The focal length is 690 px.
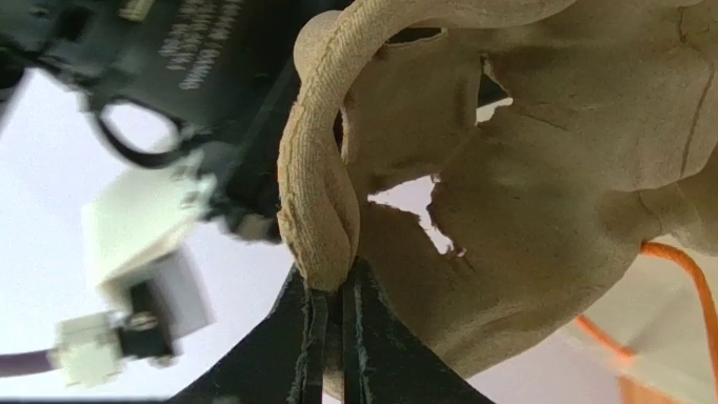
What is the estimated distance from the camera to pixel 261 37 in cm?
19.2

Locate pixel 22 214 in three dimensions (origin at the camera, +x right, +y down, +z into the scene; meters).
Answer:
(-0.337, 0.012, 0.673)

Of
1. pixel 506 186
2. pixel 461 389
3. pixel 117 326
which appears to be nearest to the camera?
pixel 461 389

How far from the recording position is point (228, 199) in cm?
20.5

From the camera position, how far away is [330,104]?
11.0 centimetres

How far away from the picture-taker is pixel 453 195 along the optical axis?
0.17 m

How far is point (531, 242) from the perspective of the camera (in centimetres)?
17.0

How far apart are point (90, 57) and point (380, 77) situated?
0.278 ft

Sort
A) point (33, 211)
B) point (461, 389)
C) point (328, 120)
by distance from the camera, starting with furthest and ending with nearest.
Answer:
point (33, 211), point (328, 120), point (461, 389)

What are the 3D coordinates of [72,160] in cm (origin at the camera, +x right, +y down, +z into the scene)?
(-28.9, -4.2, 67.9)

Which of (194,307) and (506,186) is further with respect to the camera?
(194,307)

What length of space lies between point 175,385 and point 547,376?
17.02 inches

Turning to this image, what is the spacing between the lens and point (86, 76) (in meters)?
0.18

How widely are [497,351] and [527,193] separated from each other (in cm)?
3.9

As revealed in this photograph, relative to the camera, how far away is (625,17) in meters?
0.14

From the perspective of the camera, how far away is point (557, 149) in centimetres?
16.6

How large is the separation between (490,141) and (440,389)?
3.94 inches

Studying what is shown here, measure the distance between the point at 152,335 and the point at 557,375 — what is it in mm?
691

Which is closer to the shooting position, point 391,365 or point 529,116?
point 391,365

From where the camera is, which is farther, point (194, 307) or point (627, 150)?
point (194, 307)

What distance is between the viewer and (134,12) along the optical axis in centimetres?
17.4

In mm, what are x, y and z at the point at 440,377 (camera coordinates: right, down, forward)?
(10, 21, 85)
